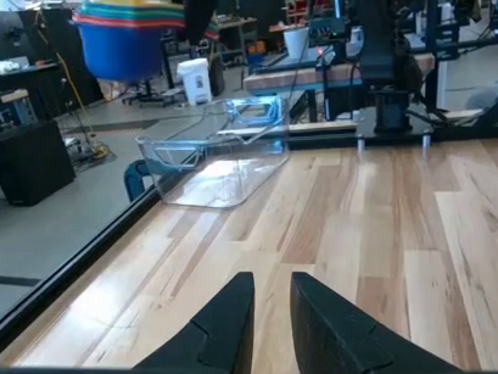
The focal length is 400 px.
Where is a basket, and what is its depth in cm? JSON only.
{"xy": [211, 163], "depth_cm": 56.2}
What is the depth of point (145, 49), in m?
0.38
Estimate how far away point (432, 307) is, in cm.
33.2
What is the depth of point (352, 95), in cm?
167.0
